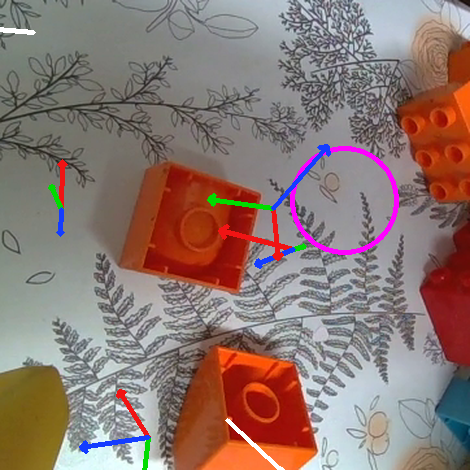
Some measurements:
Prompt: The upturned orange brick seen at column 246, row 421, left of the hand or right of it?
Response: Left.

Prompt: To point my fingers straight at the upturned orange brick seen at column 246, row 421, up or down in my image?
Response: Down.

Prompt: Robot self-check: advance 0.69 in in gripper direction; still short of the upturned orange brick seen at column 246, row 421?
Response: Yes.

